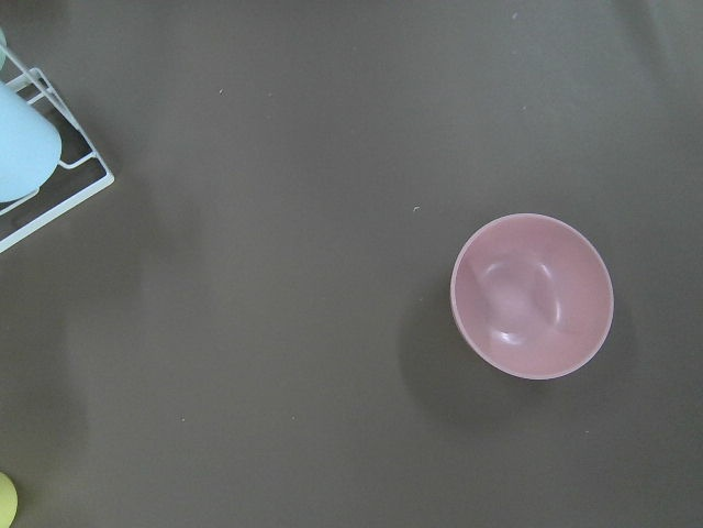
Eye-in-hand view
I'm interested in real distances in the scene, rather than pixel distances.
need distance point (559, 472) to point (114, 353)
389 millimetres
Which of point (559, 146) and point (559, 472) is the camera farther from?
point (559, 146)
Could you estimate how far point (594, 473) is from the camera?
436 millimetres
